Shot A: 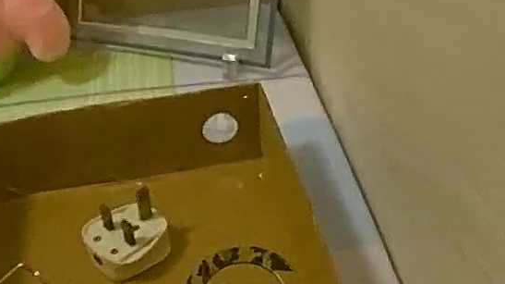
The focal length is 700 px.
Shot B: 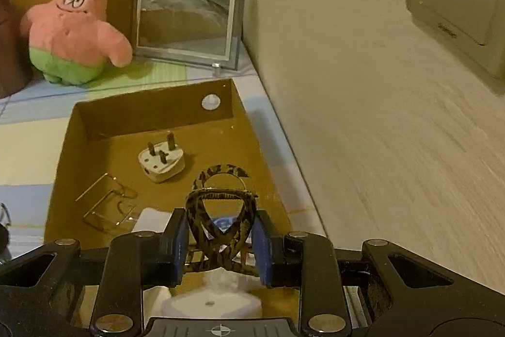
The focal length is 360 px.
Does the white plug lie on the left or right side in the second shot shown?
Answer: left
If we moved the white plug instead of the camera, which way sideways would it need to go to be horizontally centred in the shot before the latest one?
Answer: right
